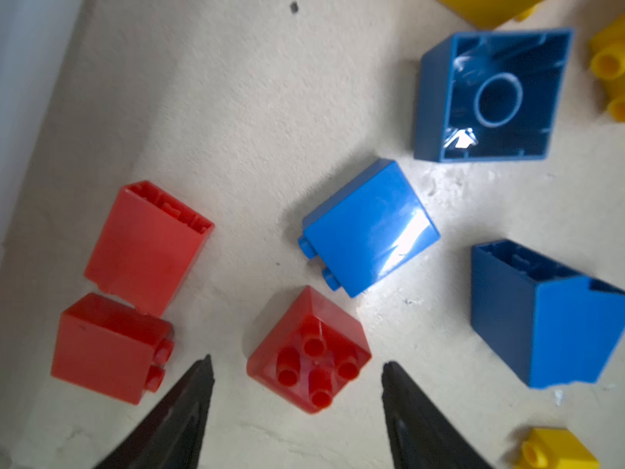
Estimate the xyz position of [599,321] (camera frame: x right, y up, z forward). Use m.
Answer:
(0.111, -0.031, 0.109)

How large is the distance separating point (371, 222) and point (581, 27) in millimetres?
94

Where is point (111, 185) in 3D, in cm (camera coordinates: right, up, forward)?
(-8.0, 1.8, 10.0)

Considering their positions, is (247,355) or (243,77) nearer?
(243,77)

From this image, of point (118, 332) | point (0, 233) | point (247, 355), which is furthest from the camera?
point (247, 355)

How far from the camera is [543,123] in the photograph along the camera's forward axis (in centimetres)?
8.0

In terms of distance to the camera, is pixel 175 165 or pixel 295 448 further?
pixel 295 448

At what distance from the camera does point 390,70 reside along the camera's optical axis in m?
0.093

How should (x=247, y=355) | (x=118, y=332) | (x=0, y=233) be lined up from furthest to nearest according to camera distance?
1. (x=247, y=355)
2. (x=118, y=332)
3. (x=0, y=233)

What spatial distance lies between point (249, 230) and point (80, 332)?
7.7 cm

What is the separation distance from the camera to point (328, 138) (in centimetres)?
9.9

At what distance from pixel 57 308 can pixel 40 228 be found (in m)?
0.036

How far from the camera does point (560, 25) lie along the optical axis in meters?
0.092

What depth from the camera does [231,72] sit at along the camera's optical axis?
91 mm

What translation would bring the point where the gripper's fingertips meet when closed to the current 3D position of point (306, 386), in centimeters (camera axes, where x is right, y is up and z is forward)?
(0.3, -0.9, 1.3)

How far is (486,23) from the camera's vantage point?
85mm

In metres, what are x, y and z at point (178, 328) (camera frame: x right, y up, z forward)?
(-0.062, -0.040, 0.120)

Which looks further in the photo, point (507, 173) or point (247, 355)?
point (247, 355)

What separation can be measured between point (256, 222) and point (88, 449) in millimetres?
156

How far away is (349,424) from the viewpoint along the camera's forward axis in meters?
0.141

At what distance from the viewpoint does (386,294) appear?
0.120 metres

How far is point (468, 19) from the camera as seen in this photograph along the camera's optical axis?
88 millimetres

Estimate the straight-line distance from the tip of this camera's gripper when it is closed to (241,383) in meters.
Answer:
0.051

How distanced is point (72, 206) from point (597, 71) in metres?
0.197

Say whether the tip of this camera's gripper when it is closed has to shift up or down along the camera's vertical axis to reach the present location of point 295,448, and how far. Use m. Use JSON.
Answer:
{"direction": "down", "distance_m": 0.060}

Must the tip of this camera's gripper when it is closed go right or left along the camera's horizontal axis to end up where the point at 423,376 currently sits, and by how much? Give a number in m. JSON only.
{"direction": "right", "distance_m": 0.059}

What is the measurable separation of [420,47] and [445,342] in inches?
4.58
